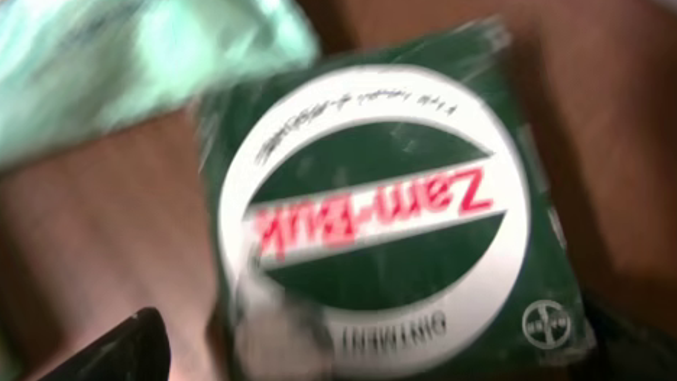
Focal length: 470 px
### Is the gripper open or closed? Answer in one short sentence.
The gripper looks open, with dark parts set apart at the bottom left and bottom right.

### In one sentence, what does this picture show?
It shows a close, slightly blurry view of an upside-down green Zam-Buk ointment box on a brown surface, with a shiny pale green item beside it.

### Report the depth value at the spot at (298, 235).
0.086 m

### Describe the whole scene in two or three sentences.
A green box with a white ring and red Zam-Buk lettering appears upside down in the middle of the view, on a brown surface. A blurry, shiny pale green item lies at the upper left. Dark shapes show at the bottom edge, and much of the picture is out of focus.

